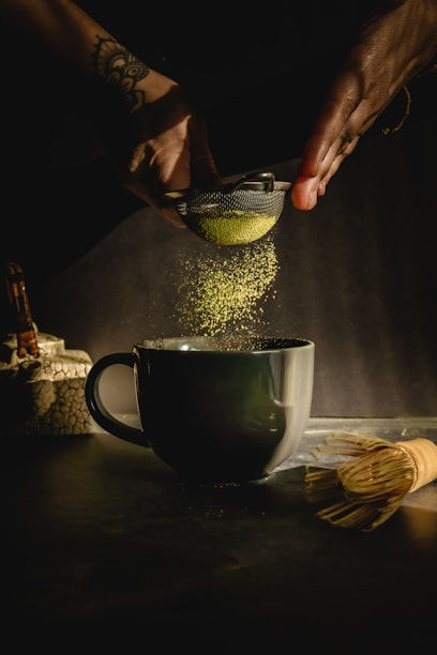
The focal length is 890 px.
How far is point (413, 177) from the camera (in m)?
0.647
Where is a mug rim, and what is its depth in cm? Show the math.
Pixel: (226, 344)
Opposite edges: (134, 344), (314, 344)
Span in pixels = 314 - 134 = 180 px
Real span ≈ 10.4 cm
Distance from the camera = focal length × real span / span in pixels = 890 × 10.4 / 180 = 51.4 cm
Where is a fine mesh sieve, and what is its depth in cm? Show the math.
Pixel: (232, 209)
Opposite edges: (180, 216), (284, 200)
Span in pixels = √((284 - 180)² + (216 - 200)²) = 105 px
Real span ≈ 6.4 cm
Distance from the camera = focal length × real span / span in pixels = 890 × 6.4 / 105 = 54.2 cm
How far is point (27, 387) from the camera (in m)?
0.571
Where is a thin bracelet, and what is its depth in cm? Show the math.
Pixel: (404, 117)
Opposite edges: (386, 135), (409, 90)
Span in pixels = √((409 - 386)² + (135 - 90)²) = 51 px
Real span ≈ 3.7 cm
Distance from the camera = focal length × real span / span in pixels = 890 × 3.7 / 51 = 64.6 cm
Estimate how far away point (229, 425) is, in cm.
44.1
